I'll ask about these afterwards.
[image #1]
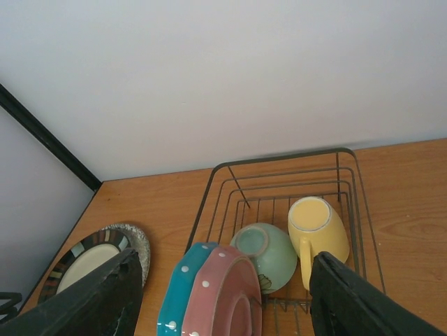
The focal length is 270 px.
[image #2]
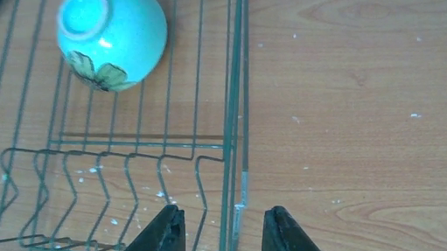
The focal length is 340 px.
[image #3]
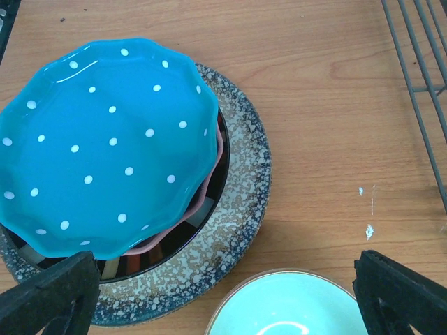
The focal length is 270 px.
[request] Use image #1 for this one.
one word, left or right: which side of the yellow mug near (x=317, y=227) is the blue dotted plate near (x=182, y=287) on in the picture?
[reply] Left
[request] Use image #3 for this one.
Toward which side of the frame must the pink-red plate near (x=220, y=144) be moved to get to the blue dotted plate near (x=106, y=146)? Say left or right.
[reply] Left
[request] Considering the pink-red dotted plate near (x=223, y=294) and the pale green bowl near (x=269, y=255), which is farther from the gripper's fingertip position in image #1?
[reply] The pale green bowl
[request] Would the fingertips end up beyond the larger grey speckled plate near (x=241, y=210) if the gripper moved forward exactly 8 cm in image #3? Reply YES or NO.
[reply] NO
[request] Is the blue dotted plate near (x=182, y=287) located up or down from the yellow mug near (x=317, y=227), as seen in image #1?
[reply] Down
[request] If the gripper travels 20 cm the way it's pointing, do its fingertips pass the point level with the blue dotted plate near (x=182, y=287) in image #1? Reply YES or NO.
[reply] YES
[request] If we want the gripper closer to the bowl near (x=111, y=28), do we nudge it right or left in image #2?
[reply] Left
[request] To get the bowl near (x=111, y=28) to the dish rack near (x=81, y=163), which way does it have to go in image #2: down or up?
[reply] Down
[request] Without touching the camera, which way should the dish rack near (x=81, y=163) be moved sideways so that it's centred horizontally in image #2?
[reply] Right
